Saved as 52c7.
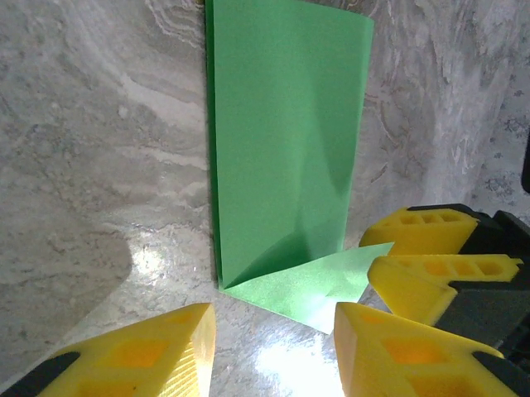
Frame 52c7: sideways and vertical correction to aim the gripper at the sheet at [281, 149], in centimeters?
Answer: right: 0.3 cm / up: 3.3 cm
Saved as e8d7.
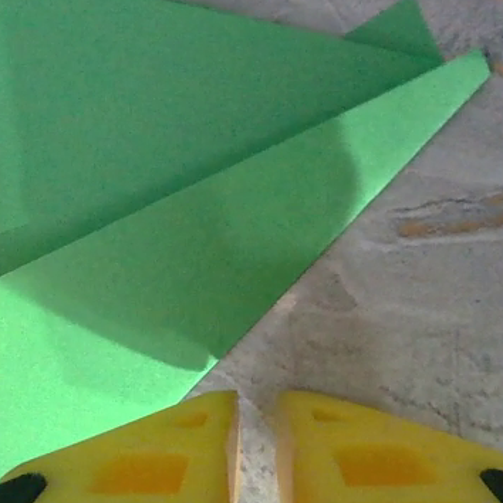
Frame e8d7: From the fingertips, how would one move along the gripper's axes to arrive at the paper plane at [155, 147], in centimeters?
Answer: left: 1.8 cm / up: 4.1 cm / forward: 1.8 cm
